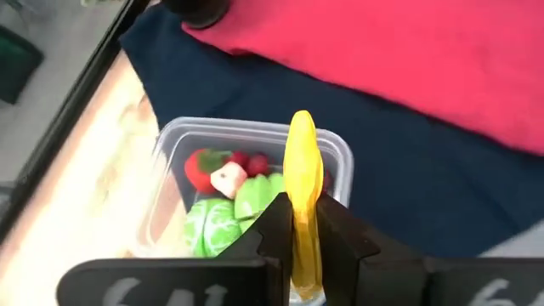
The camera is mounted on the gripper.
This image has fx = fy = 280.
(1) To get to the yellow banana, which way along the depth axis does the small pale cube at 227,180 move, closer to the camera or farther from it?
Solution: closer
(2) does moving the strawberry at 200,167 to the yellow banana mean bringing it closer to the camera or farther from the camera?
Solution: closer
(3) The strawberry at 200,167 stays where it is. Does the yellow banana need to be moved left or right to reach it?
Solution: left
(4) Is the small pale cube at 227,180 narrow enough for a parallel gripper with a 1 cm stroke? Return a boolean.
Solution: false
